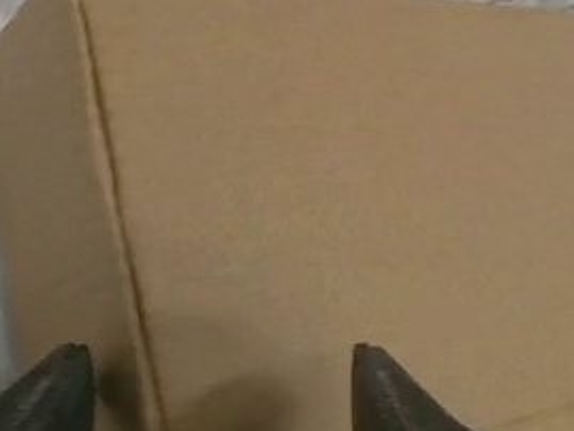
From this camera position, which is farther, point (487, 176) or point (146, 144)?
point (487, 176)

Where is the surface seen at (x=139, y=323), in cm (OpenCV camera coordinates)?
(-2.4, 1.8, 15.0)

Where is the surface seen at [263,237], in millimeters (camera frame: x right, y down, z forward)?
(-4, 4, 166)

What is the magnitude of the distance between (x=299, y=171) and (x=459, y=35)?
0.06 m

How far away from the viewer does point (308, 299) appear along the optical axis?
0.17 metres

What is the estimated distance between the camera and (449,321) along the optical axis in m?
0.19

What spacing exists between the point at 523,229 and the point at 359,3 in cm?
6.1

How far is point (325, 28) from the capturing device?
0.609ft

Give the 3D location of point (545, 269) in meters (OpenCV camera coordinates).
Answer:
(0.057, 0.012, 0.207)

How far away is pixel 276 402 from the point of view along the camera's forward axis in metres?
0.16

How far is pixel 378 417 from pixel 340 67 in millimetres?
87

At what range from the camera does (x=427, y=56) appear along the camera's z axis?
200mm

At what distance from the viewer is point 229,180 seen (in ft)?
0.54

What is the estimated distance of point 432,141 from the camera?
195 mm

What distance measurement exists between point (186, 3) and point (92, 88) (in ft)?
0.09

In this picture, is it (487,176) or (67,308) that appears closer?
(67,308)

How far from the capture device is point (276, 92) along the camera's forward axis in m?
0.17

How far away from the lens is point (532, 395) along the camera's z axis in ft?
0.65

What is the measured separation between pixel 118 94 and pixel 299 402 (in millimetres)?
62
